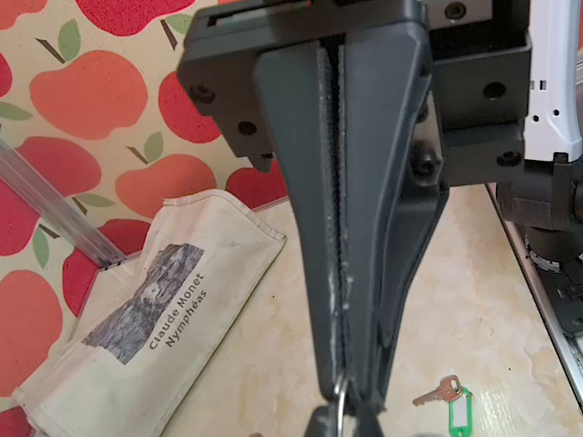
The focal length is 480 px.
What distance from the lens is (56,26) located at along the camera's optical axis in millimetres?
707

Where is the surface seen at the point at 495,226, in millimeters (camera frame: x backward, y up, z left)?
(-589, -8, -263)

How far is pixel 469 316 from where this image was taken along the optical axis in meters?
0.54

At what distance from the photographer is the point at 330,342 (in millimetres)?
101

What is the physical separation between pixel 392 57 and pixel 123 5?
67.3 centimetres

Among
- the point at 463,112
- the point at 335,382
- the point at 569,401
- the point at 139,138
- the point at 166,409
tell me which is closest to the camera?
the point at 335,382

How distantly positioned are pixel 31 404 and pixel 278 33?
65.3cm

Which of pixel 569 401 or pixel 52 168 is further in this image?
pixel 52 168

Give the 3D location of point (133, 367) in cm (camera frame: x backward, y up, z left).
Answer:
(-64.4, -16.7, 19.0)

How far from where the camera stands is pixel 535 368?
471 mm

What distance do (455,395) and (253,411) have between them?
0.788 ft

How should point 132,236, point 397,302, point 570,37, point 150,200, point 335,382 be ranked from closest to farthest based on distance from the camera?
point 335,382 → point 397,302 → point 570,37 → point 150,200 → point 132,236

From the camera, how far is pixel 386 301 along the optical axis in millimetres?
121

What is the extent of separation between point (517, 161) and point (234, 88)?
92mm

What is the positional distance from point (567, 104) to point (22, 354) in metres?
0.84

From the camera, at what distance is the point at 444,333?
54.0 centimetres

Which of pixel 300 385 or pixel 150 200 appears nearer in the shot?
pixel 300 385

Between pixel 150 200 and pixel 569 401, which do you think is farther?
pixel 150 200

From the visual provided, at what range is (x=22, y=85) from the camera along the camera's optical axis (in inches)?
30.56

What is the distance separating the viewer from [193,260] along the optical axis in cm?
70.8

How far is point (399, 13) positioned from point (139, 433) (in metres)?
0.62

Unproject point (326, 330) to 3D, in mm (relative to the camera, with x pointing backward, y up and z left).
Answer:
(-101, -21, -8)

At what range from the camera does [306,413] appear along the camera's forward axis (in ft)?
1.87
